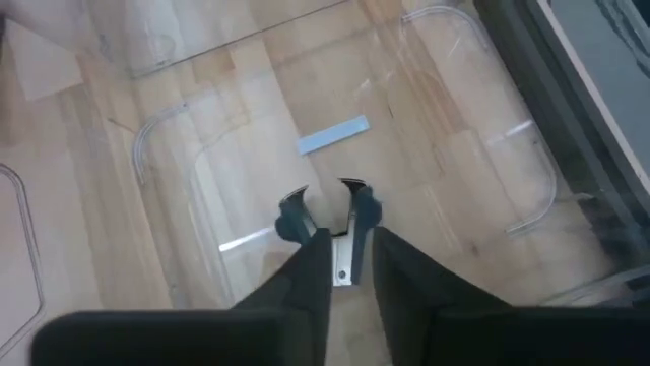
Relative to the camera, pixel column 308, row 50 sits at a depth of 207 millimetres.
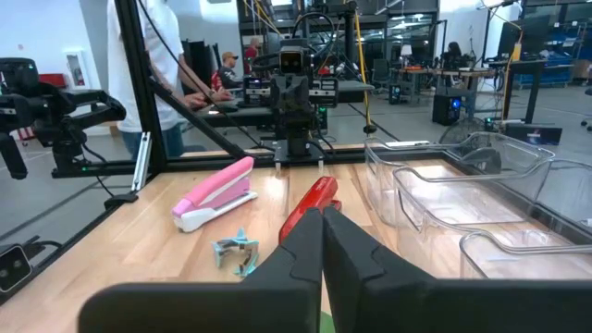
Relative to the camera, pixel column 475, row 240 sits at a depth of 265 millimetres.
